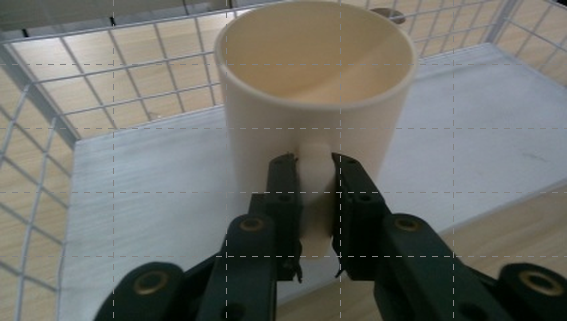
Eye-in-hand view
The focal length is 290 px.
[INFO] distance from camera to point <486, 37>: 12 inches
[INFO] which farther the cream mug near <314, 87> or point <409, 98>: point <409, 98>
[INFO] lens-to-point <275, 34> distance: 6 inches
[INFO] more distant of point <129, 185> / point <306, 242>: point <129, 185>
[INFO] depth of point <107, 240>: 6 inches
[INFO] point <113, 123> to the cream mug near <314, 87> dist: 6 inches
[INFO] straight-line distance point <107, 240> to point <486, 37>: 15 inches
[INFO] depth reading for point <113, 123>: 8 inches
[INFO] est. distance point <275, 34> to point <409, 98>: 5 inches
